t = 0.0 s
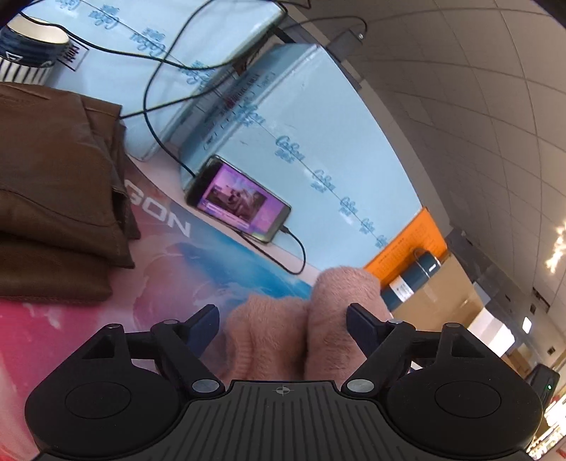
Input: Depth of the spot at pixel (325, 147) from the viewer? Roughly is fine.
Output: 38 centimeters
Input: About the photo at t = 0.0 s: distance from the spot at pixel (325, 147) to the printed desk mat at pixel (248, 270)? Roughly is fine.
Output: 21 centimeters
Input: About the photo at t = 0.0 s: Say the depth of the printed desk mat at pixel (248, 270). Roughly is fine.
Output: 32 centimeters
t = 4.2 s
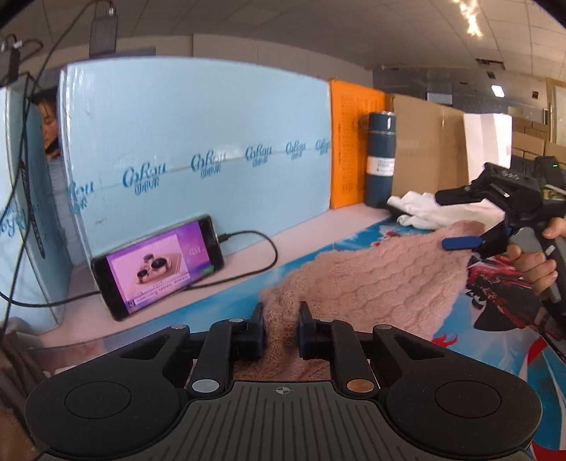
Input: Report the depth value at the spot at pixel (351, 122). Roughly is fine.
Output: 52 centimeters
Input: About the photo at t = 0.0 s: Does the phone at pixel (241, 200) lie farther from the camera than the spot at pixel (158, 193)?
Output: yes
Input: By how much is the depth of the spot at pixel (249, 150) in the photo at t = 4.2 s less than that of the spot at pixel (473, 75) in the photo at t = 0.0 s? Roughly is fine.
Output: 119 centimeters
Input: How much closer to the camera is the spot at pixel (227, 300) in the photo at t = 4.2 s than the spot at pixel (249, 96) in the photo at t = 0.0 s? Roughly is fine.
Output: 4 centimeters
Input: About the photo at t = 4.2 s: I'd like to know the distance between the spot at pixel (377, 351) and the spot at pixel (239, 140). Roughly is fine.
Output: 32 centimeters
